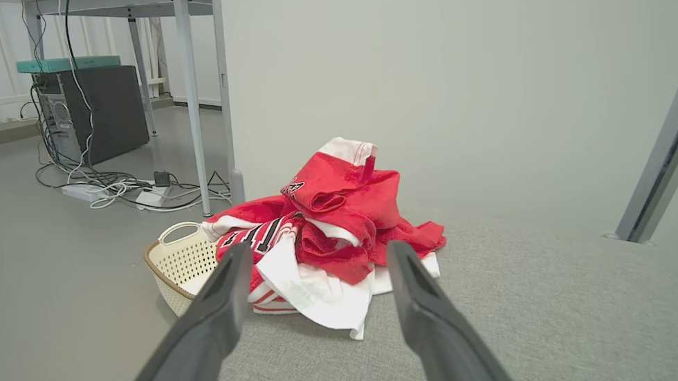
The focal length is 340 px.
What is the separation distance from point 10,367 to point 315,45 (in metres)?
0.984

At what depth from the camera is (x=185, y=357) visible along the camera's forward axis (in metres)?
0.063

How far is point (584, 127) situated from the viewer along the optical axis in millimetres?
701

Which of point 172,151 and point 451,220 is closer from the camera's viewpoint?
point 451,220

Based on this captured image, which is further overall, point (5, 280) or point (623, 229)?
point (5, 280)

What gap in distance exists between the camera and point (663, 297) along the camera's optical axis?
0.317 metres

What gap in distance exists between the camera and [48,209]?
1.290 meters

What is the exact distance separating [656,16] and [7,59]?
9.957ft

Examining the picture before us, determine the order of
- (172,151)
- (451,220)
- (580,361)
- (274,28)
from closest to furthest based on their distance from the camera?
(580,361), (451,220), (274,28), (172,151)

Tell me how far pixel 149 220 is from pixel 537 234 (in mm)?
1259

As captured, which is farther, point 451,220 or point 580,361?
point 451,220

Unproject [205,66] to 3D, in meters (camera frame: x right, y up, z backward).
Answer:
(-0.955, 0.886, -2.496)

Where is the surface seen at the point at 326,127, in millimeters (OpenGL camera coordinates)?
(-32, 159, -888)

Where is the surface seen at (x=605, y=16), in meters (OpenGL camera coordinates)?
(0.477, 0.312, -0.636)

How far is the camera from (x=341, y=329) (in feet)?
0.904

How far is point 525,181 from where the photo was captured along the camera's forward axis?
0.773 meters

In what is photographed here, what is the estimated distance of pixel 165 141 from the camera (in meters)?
2.110

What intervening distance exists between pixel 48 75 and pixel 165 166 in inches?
23.91

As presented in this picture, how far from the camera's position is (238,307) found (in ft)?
0.274

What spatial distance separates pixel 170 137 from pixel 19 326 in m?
1.631

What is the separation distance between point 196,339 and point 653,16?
33.97 inches

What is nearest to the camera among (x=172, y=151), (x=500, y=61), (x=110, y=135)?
(x=500, y=61)

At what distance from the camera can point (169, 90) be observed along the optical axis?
3.130 m
